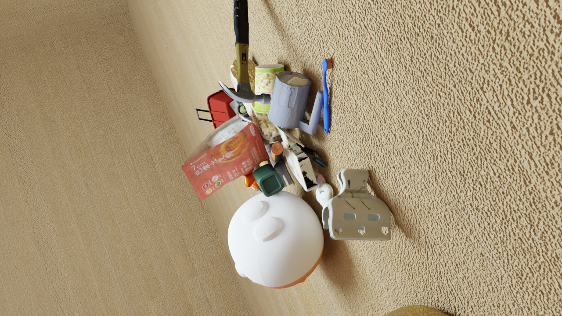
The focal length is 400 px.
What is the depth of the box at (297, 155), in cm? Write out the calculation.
Edge pixels: (282, 128), (308, 191)
True size parallel to the image plane ≈ 16.8 cm
Apparent size = sqrt((308 - 282)^2 + (191 - 128)^2) = 68 px
Depth = focal length * true size / apparent size = 400 * 16.8 / 68 = 98.8 cm
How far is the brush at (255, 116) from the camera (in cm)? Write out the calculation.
Edge pixels: (249, 59), (275, 140)
True size parallel to the image plane ≈ 23.6 cm
Apparent size = sqrt((275 - 249)^2 + (140 - 59)^2) = 85 px
Depth = focal length * true size / apparent size = 400 * 23.6 / 85 = 111.1 cm
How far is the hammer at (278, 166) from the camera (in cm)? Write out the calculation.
Edge pixels: (272, 143), (286, 186)
True size parallel to the image plane ≈ 12.2 cm
Apparent size = sqrt((286 - 272)^2 + (186 - 143)^2) = 45 px
Depth = focal length * true size / apparent size = 400 * 12.2 / 45 = 108.4 cm
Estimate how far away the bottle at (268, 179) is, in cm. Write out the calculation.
Edge pixels: (261, 165), (275, 194)
True size parallel to the image plane ≈ 8.8 cm
Apparent size = sqrt((275 - 261)^2 + (194 - 165)^2) = 32 px
Depth = focal length * true size / apparent size = 400 * 8.8 / 32 = 110.0 cm
